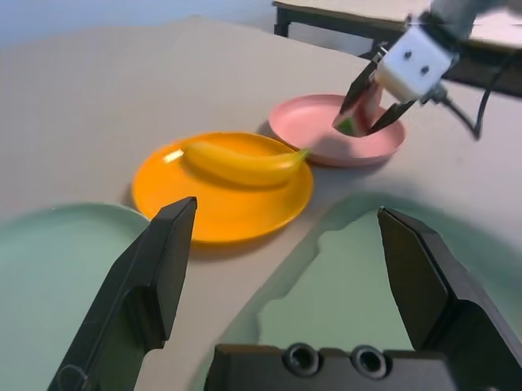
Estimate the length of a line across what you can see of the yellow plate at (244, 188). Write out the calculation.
Real span ~ 19.6 cm
Endpoints: (132, 188), (312, 188)
Span in pixels = 312 - 132 = 180 px
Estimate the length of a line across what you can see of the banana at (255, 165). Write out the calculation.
Real span ~ 13.9 cm
Endpoints: (185, 160), (296, 169)
Span in pixels = sqrt((296 - 185)**2 + (169 - 160)**2) = 111 px
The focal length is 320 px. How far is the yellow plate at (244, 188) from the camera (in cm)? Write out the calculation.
Distance = focal length * real span / span in pixels = 320 * 19.6 / 180 = 34.8 cm
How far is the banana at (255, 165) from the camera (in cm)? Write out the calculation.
Distance = focal length * real span / span in pixels = 320 * 13.9 / 111 = 40.1 cm
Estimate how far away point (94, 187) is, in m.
0.38
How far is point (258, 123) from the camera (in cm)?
49.9
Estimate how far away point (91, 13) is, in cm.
85.6
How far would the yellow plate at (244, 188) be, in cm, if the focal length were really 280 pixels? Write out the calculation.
Distance = focal length * real span / span in pixels = 280 * 19.6 / 180 = 30.5 cm
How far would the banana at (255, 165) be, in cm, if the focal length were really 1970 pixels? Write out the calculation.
Distance = focal length * real span / span in pixels = 1970 * 13.9 / 111 = 246.7 cm
